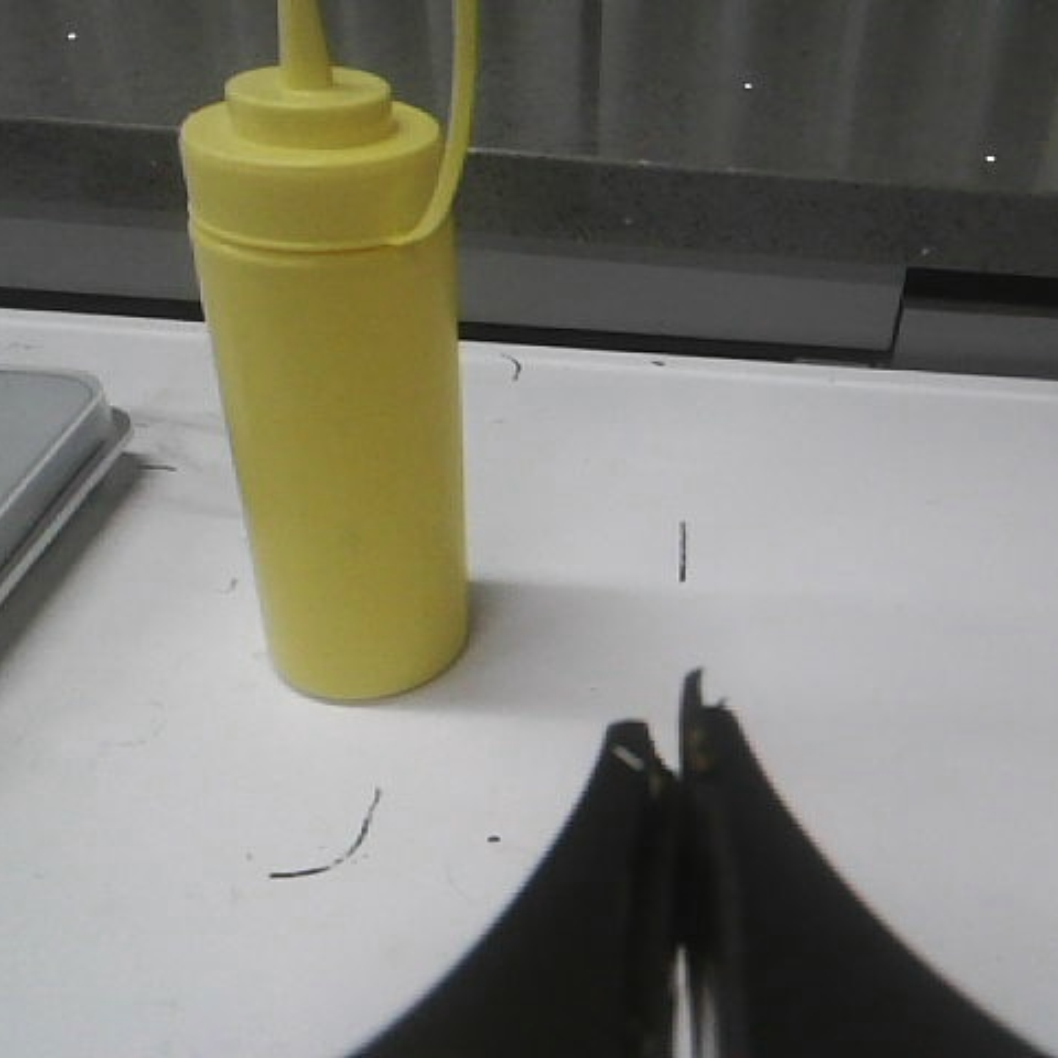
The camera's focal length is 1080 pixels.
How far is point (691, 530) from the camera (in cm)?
41.8
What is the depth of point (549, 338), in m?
0.548
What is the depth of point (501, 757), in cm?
31.3
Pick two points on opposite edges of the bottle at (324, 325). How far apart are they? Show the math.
Physical size ≈ 17.7 cm
Edges: (319, 697), (329, 56)
Size in pixels = sqrt((329 - 319)^2 + (697 - 56)^2) = 641 px
